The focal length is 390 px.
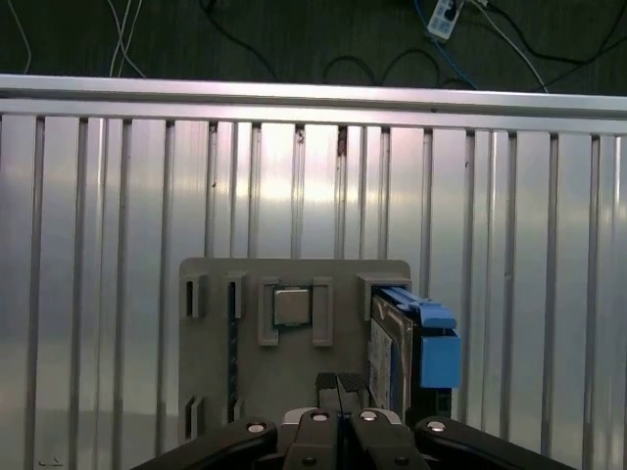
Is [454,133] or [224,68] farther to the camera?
[224,68]

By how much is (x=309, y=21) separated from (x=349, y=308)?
1.135 metres

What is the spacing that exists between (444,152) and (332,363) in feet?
0.723

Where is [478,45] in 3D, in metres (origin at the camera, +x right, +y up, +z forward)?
(0.523, 0.613, 1.206)

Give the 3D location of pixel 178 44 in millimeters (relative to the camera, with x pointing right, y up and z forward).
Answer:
(-417, 615, 1205)

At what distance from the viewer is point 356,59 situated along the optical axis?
120.1 cm

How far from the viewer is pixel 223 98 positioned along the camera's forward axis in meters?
0.359

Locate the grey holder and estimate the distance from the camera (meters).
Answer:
[211,353], 0.347 meters

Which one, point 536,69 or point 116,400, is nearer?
point 116,400

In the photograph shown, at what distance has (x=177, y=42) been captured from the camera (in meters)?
1.205

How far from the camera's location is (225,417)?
1.074ft

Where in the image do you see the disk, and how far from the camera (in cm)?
(391, 343), 24.4 cm

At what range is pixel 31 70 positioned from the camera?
1211 millimetres

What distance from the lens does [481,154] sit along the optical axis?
36.2 cm

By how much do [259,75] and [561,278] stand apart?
1.079 m

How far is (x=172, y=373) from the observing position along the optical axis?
0.354 metres

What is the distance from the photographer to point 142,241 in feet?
1.168

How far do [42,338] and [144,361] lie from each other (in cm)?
9.6
